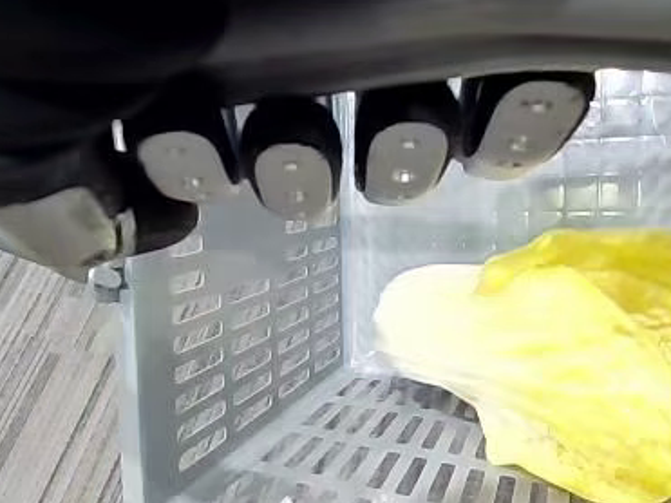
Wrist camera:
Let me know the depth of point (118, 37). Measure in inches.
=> 2.2 in
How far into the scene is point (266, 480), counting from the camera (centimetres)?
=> 26.1 cm
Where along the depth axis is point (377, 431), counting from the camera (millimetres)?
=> 289 mm
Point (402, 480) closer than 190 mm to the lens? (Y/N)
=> N
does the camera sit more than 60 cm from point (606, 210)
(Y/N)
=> N
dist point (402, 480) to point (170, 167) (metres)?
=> 0.214 m
